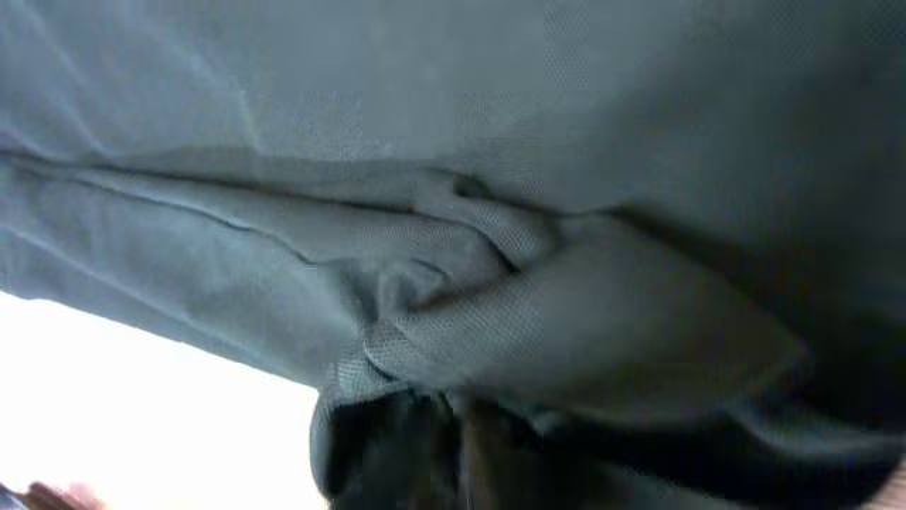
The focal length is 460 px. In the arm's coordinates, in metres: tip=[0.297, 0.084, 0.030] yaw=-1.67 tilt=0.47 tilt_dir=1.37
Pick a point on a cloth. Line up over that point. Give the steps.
Cloth: at (517, 214)
Going straight down, the gripper lands at: (479, 379)
Offset right in the image ~ 0.002 m
Offset up in the image ~ 0.035 m
Image right, in the arm's axes = (cos(yaw), sin(yaw)) = (cos(-1.67), sin(-1.67)) = (-0.099, -0.995)
Image up, in the arm's axes = (-sin(yaw), cos(yaw)) = (0.995, -0.099)
Move = offset right * image right + offset up * image up = 0.002 * (-0.099, -0.995) + 0.035 * (0.995, -0.099) = (0.035, -0.005) m
Goal = tip + move = (0.297, 0.084) + (0.035, -0.005) = (0.332, 0.079) m
Length of the move = sqrt(0.035**2 + (-0.005)**2) = 0.035 m
Lined up before the move (within 0.02 m)? 0.035 >= 0.02, so no
